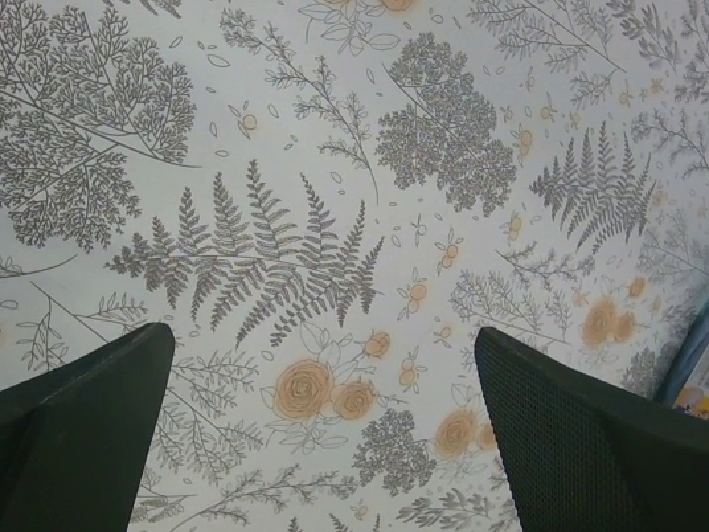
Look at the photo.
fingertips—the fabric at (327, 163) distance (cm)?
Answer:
16.0
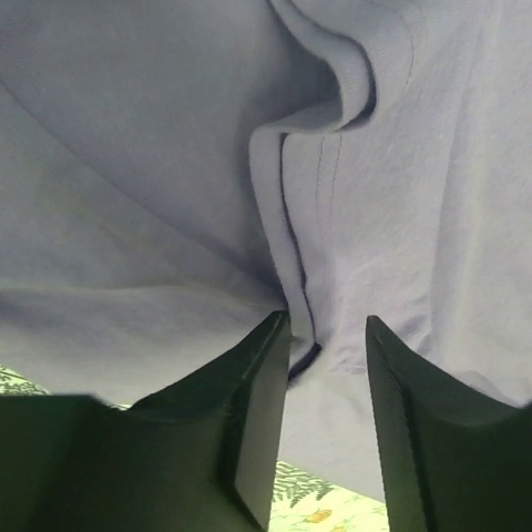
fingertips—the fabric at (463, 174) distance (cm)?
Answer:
8.1
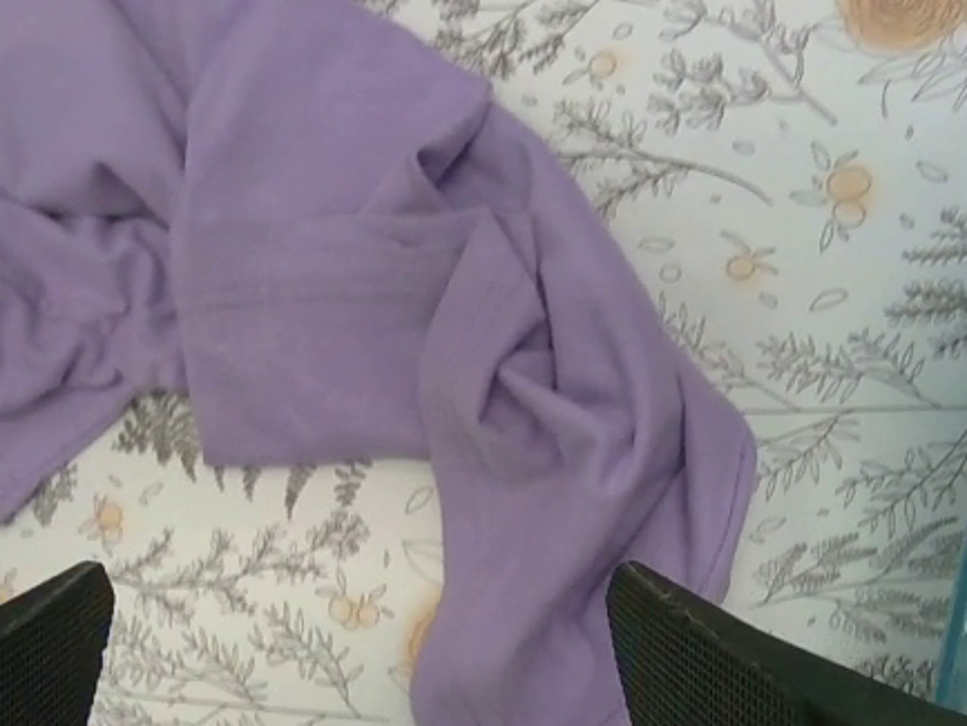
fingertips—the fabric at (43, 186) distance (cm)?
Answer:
26.1
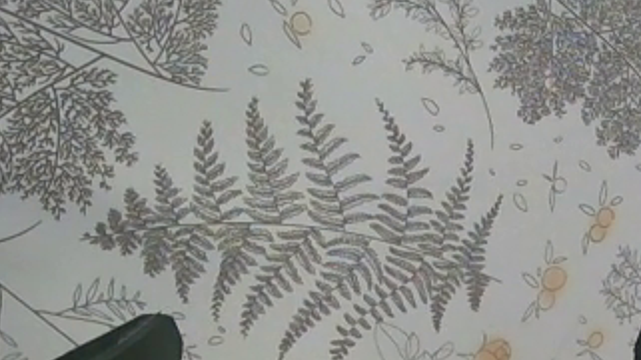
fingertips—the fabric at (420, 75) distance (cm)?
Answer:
16.2
